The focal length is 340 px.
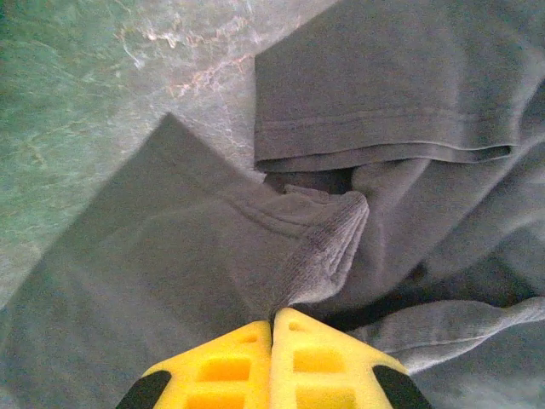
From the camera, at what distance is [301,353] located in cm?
7.1

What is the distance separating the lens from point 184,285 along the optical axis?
0.198 meters

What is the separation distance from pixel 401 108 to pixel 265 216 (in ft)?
0.319

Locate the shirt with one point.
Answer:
(328,247)

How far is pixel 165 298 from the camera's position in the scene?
0.653 ft

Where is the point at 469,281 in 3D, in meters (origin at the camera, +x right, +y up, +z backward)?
(0.121, -0.046, -0.200)

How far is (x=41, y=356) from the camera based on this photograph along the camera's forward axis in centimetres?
20.2

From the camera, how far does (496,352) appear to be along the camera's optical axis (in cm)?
19.2

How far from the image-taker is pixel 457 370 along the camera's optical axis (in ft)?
0.630

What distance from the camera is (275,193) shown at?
20.6cm

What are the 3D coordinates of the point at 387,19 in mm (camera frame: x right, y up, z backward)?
(70, 109, -194)

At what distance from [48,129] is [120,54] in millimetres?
65

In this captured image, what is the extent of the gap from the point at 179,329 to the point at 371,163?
14.7 centimetres

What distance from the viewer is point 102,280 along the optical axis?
204 millimetres

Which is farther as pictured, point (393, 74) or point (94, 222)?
point (94, 222)

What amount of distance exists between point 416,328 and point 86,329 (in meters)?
0.191
